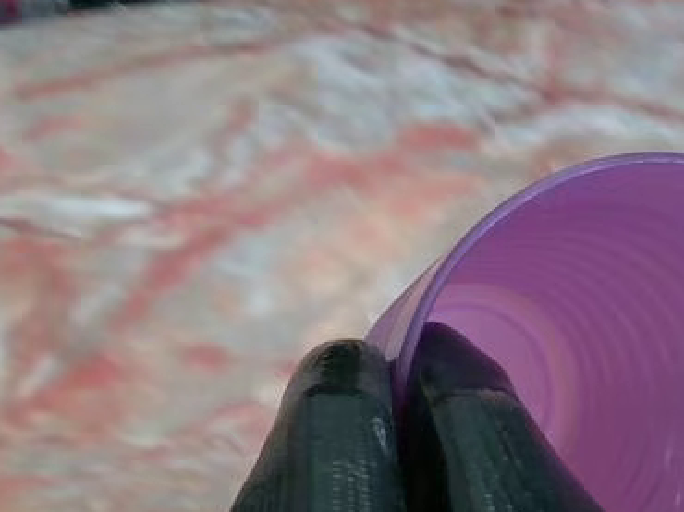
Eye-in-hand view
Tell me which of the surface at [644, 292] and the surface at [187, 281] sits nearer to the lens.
the surface at [644, 292]
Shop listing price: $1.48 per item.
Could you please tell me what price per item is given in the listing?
$1.48 per item
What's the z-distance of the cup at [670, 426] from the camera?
13.7 centimeters
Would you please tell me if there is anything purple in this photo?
Yes, there is a purple cup in the photo.
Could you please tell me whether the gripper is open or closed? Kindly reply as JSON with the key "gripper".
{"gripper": "closed"}
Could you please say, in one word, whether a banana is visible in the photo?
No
